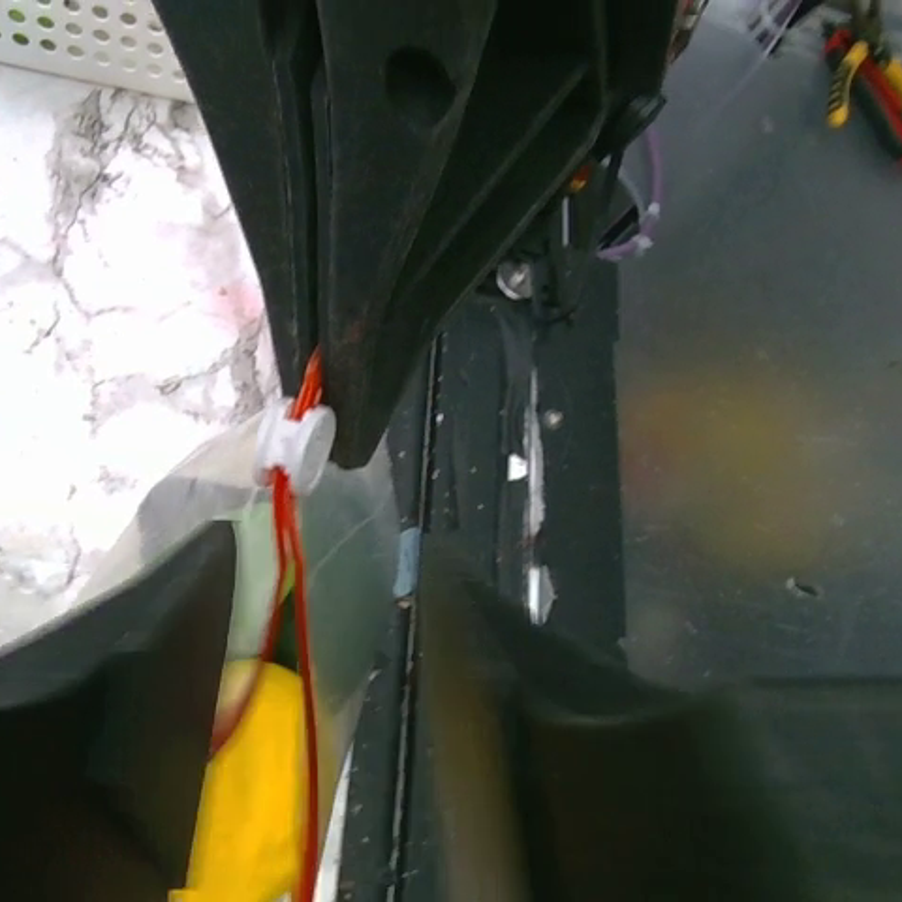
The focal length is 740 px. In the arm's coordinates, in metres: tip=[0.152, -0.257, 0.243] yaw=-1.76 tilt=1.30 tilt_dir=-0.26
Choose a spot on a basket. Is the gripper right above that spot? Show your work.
Basket: pixel (104, 42)
Where the gripper would land: (217, 683)
Error right in the image ~ -0.095 m
Error up in the image ~ 0.343 m
Image right, in the arm's axes = (cos(yaw), sin(yaw)) = (cos(-1.76), sin(-1.76)) = (-0.188, -0.982)
Image up, in the arm's axes = (-sin(yaw), cos(yaw)) = (0.982, -0.188)
Move = error right * image right + error up * image up = -0.095 * (-0.188, -0.982) + 0.343 * (0.982, -0.188) = (0.355, 0.029) m
Goal = tip + move = (0.152, -0.257) + (0.355, 0.029) = (0.507, -0.228) m
Distance to move = sqrt(0.355**2 + 0.029**2) = 0.356 m
Lined up (within 0.02 m)? 0.356 >= 0.02, so no
